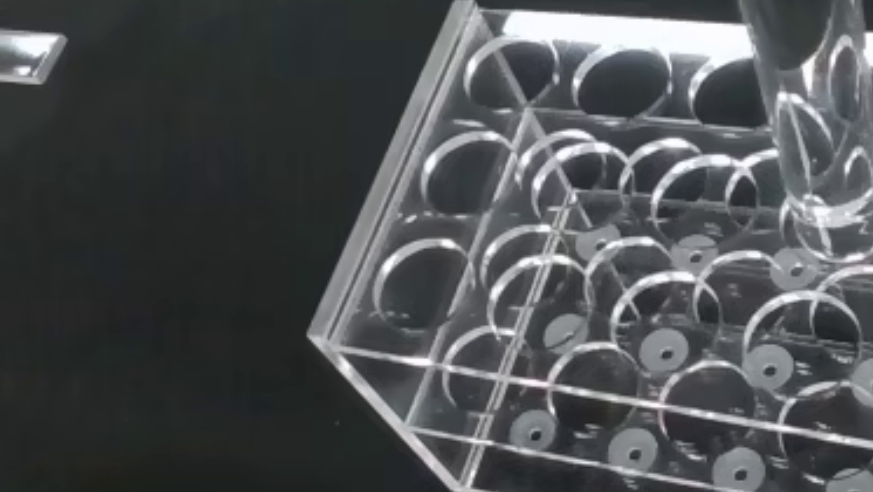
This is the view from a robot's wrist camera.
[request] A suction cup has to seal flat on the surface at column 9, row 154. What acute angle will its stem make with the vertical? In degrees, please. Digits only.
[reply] 0
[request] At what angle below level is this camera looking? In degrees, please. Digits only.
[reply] 51
